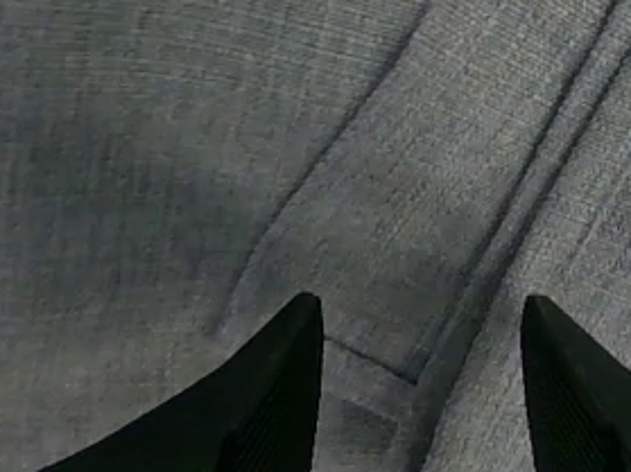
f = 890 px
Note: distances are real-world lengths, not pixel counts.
Input: Tell me the distance between pixel (84, 292) and pixel (123, 245).
Output: approximately 0.010 m
Input: Tell me the distance between pixel (353, 263) and pixel (471, 398).
Output: approximately 0.035 m
Input: Tell me the distance between pixel (611, 446) and pixel (482, 285).
Output: approximately 0.082 m
Input: Give the depth of pixel (482, 285) relative to the camera.
Output: approximately 0.165 m
Input: Camera-wise, pixel (168, 360) or pixel (611, 446), which is closer?
Output: pixel (611, 446)
